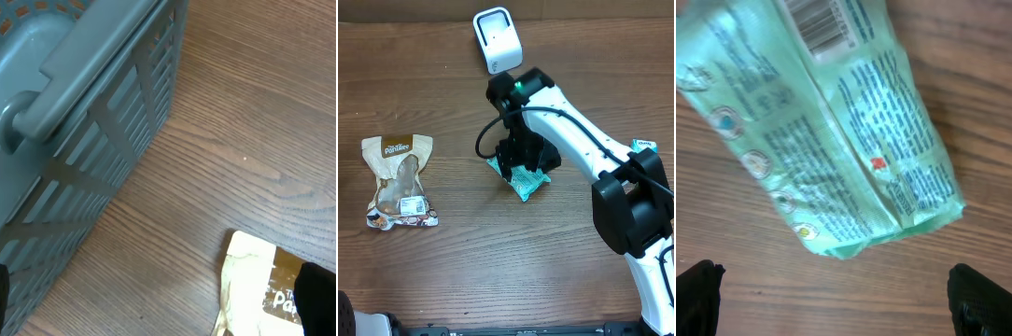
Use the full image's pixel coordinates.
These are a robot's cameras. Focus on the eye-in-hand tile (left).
Which vertical adjustment, up or down in the camera picture, aims the jaws straight at the brown pouch at pixel [258, 286]?
down
Going 10 cm along the direction the fingers point: short of the brown pouch at pixel [258, 286] still?
yes
Q: lateral offset of the brown pouch at pixel [258, 286] from the end effector's fingertips. [centimetres] Use signs: + is right.
10.7
